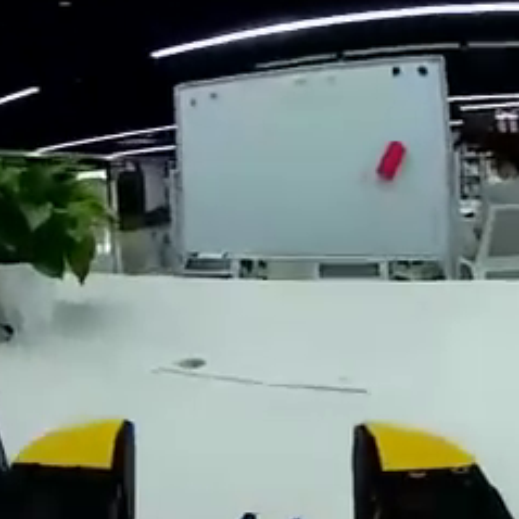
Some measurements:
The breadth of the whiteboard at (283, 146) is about 61.6 centimetres.
